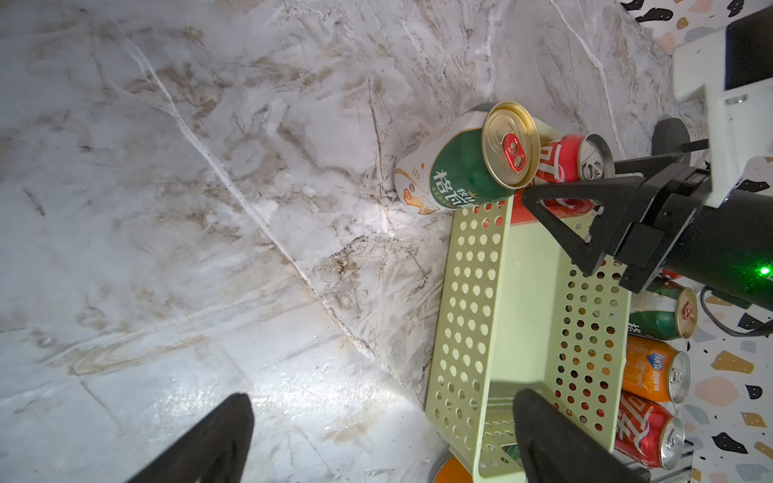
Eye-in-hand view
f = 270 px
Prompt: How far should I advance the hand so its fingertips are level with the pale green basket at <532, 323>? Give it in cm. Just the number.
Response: 22

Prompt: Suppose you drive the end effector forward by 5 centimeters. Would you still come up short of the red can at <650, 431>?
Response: Yep

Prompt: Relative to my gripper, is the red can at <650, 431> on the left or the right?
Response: right

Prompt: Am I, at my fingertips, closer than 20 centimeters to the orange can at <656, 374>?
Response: Nope

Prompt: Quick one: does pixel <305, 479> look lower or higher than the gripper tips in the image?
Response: Lower

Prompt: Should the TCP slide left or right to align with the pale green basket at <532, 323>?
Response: right

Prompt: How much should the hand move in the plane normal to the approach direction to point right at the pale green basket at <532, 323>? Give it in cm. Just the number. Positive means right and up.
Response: (20, -15)

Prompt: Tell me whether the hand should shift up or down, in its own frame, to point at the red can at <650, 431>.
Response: down

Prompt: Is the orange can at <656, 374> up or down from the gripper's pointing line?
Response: down

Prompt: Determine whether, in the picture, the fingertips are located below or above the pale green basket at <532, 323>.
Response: Below

